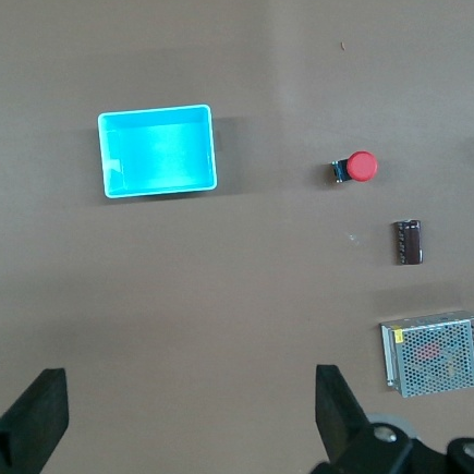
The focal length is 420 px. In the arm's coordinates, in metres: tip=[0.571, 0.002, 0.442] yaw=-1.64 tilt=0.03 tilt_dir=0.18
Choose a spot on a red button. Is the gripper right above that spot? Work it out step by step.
Red button: pixel (361, 167)
Where the gripper would land: (216, 242)
Offset right in the image ≈ 0.187 m
Offset up in the image ≈ 0.100 m
Image right, in the arm's axes = (cos(yaw), sin(yaw)) = (cos(-1.64), sin(-1.64)) = (-0.069, -0.998)
Image up, in the arm's axes = (-sin(yaw), cos(yaw)) = (0.998, -0.069)
Move = offset right × image right + offset up × image up = 0.187 × (-0.069, -0.998) + 0.100 × (0.998, -0.069) = (0.087, -0.194) m
Goal = tip + move = (0.571, 0.002) + (0.087, -0.194) = (0.658, -0.192) m
Distance to move = √(0.087² + (-0.194)²) = 0.213 m
Lined up (within 0.02 m)? 0.213 ≥ 0.02, so no
